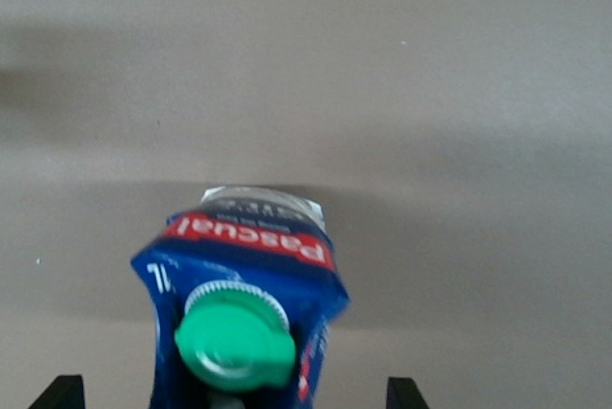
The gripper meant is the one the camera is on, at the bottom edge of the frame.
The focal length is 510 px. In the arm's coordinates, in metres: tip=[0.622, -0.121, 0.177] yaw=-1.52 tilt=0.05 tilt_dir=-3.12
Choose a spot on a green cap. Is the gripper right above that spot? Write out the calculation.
Green cap: at (234, 344)
Going straight down, the gripper lands at: (235, 407)
Gap right in the picture: about 0.001 m
Gap up in the picture: about 0.026 m
Picture right, in the arm's axes = (cos(yaw), sin(yaw)) = (cos(-1.52), sin(-1.52)) = (0.051, -0.999)
Picture up, in the arm's axes = (-sin(yaw), cos(yaw)) = (0.999, 0.051)
Move = gap right * picture right + gap up * picture up = 0.001 * (0.051, -0.999) + 0.026 * (0.999, 0.051) = (0.026, 0.000) m
Goal = tip + move = (0.622, -0.121) + (0.026, 0.000) = (0.648, -0.121) m
Distance to move = sqrt(0.026^2 + 0.000^2) = 0.026 m
Lined up (within 0.02 m)? 0.026 >= 0.02, so no
